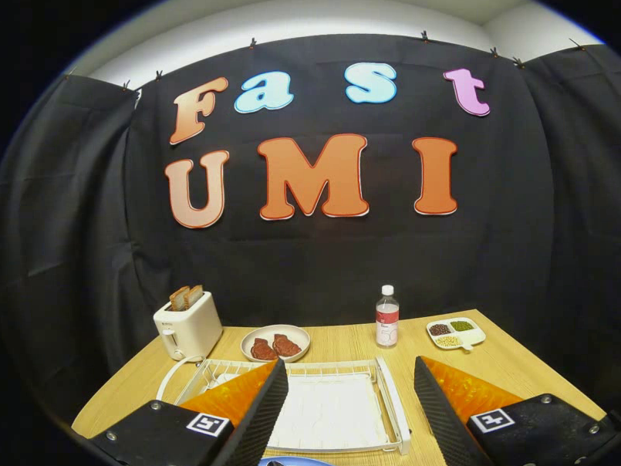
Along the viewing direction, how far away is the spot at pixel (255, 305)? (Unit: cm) about 85.5 cm
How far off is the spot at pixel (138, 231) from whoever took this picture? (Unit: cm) about 86.6 cm
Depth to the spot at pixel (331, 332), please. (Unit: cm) about 69.6 cm
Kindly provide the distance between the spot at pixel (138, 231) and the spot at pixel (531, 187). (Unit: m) about 1.497 m
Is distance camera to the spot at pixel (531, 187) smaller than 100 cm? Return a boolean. true
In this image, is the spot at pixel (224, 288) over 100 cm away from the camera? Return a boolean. false
